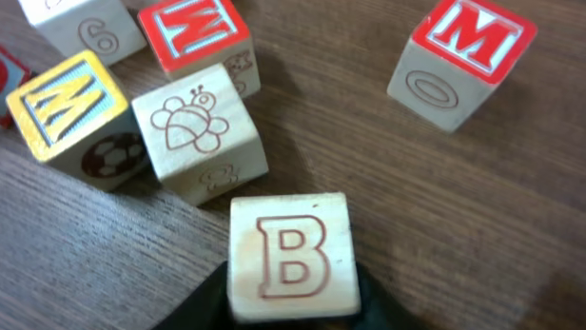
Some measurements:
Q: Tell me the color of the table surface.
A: The table surface is brown.
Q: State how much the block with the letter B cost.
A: Can't tell from the photo.
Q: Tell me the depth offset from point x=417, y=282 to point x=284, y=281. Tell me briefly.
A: Estimated -2.4 cm.
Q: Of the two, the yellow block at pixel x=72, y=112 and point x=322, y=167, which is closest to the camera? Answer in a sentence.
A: The closer one is the yellow block at pixel x=72, y=112.
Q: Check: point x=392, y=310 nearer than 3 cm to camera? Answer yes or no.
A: No.
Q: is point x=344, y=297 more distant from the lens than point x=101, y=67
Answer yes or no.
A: No.
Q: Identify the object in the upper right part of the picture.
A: It is a toy block with a letter M on its top face.
